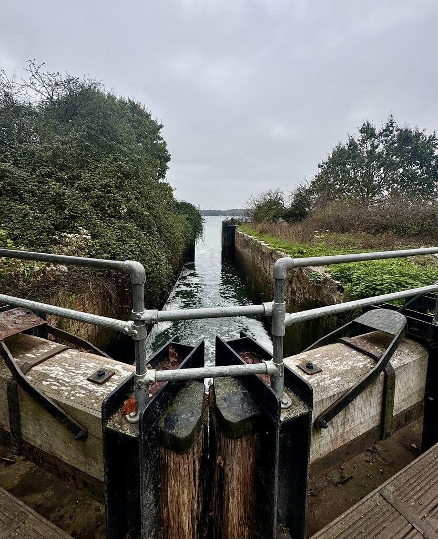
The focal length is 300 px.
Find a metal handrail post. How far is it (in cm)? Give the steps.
Position in the image: (279, 341)
Opposite edges: (277, 277), (282, 406)
Size in the image = sqrt((282 - 277)^2 + (406 - 277)^2) = 129 px
Actual size ≈ 61.2 cm
Distance from the camera = focal length * actual size / size in the image = 300 * 61.2 / 129 = 142.3 cm
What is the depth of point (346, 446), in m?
1.877
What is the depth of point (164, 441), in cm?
138.4
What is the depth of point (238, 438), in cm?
144.5
